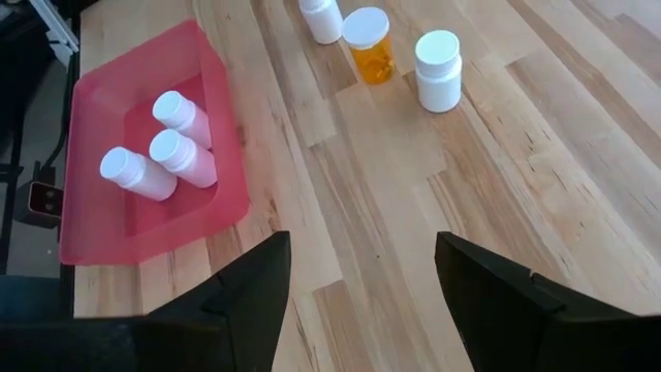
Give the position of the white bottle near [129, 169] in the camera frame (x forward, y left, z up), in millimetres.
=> 341, 212, 16
